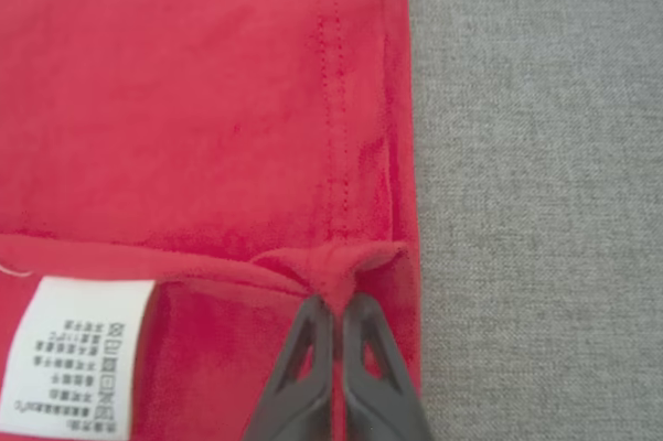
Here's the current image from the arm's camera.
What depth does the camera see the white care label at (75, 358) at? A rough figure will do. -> Approximately 10 cm.
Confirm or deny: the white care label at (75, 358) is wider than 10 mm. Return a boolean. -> True
